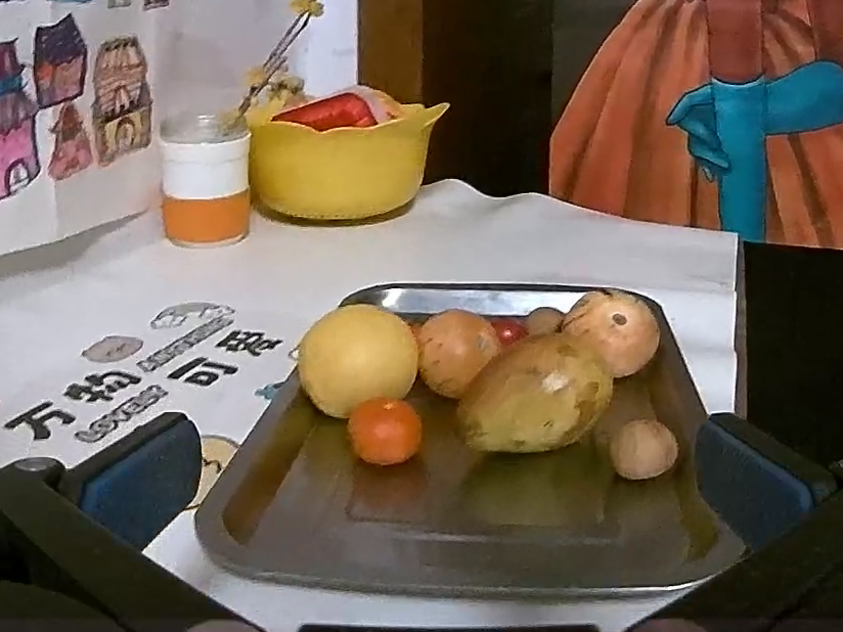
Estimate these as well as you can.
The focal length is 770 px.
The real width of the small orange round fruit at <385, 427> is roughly 32 mm.
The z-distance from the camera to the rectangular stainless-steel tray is 288 mm.
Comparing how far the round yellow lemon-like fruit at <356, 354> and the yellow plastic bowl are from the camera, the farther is the yellow plastic bowl.
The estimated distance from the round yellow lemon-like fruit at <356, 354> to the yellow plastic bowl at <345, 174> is 348 mm.
